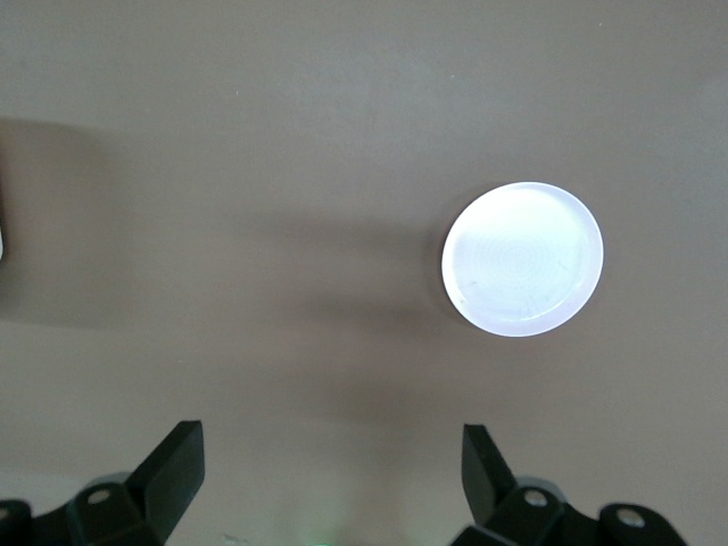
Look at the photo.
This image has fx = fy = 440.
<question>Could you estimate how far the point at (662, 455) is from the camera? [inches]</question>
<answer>About 23.1in.</answer>
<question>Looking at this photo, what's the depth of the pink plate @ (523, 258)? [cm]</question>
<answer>It's roughly 52.3cm from the lens.</answer>
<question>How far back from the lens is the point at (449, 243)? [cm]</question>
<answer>Roughly 51.9cm from the viewpoint.</answer>
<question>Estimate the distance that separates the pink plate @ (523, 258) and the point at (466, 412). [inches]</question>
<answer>Best guess: 8.6in.</answer>
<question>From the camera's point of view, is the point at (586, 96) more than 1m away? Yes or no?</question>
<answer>no</answer>
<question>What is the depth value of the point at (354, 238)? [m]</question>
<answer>Approximately 0.532m.</answer>
